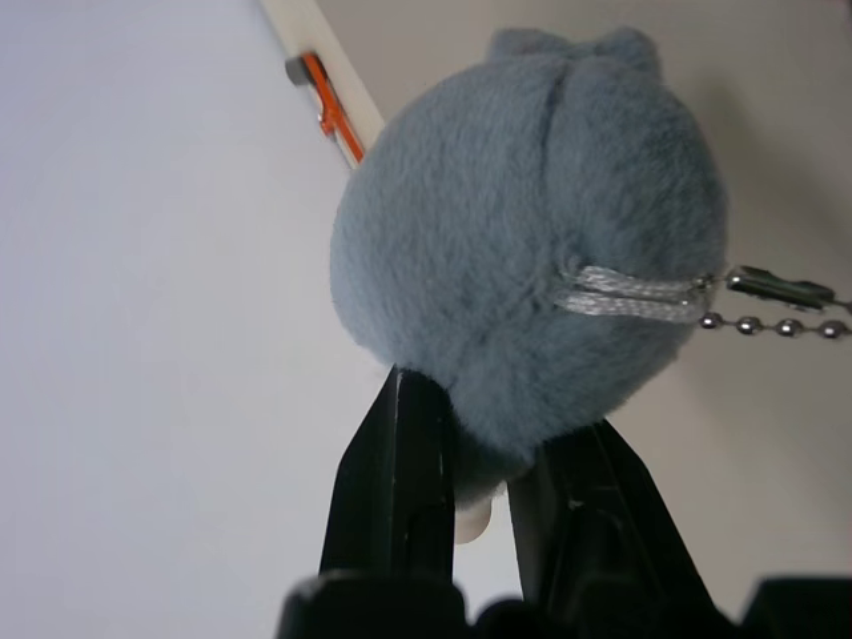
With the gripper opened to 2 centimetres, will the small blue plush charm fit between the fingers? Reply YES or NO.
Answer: NO
